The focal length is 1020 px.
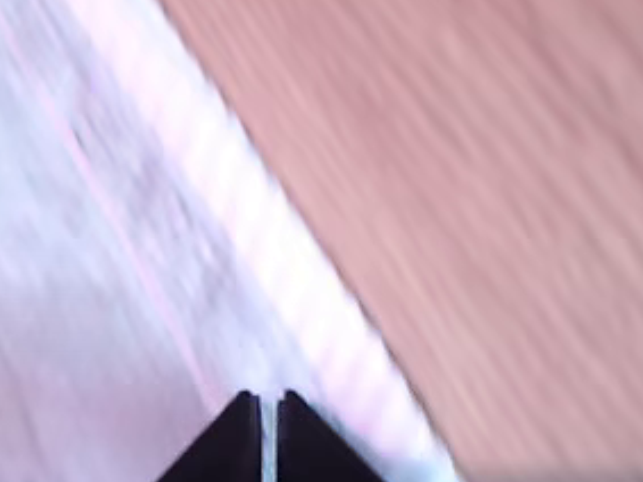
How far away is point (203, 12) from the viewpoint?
16.8 cm

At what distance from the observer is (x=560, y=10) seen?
0.173m

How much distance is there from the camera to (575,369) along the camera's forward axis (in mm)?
159

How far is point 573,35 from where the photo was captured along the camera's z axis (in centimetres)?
17.3

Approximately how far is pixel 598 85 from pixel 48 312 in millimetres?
95

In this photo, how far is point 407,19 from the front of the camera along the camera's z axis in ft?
0.560

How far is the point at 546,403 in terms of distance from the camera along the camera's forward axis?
157 millimetres

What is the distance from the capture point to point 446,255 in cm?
16.1

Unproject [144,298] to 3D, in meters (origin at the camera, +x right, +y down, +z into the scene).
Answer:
(-0.026, 0.008, 0.149)

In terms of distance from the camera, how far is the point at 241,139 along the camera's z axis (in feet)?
0.524

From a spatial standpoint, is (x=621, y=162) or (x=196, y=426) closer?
(x=196, y=426)

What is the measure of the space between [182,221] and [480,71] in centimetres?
5.5

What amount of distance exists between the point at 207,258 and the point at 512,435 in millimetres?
52

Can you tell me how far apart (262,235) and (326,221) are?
0.037 ft

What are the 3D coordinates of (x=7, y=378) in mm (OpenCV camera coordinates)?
(-44, 20, 144)

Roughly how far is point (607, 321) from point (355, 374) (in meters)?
0.040

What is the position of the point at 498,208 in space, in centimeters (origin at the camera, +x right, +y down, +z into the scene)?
(2.8, -0.5, 16.4)

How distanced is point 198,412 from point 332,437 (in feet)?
0.114

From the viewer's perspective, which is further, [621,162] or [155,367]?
[621,162]

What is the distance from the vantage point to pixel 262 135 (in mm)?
163
